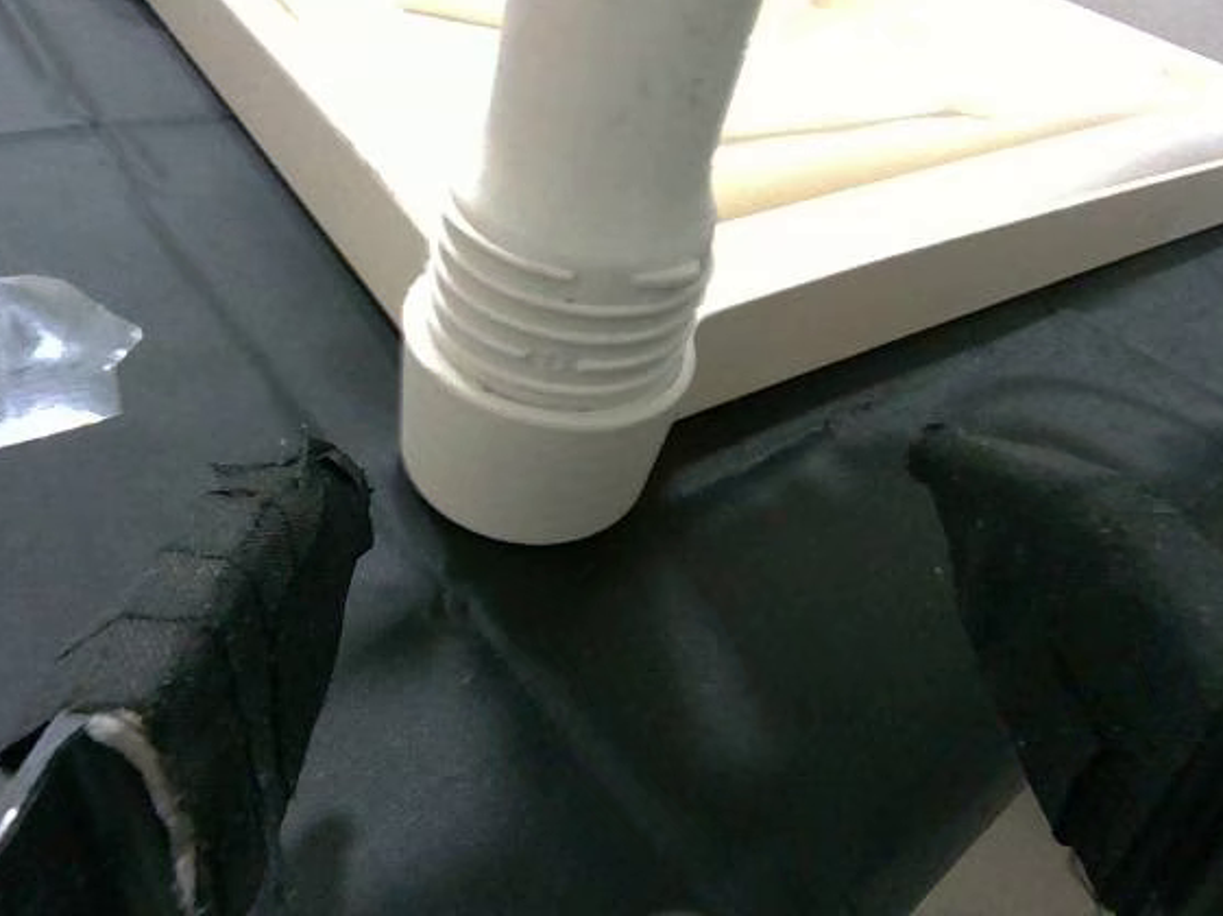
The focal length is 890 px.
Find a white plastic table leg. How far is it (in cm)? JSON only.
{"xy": [559, 382], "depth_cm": 14.1}
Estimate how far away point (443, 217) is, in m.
0.133
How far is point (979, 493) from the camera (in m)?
0.093
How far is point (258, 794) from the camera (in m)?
0.073
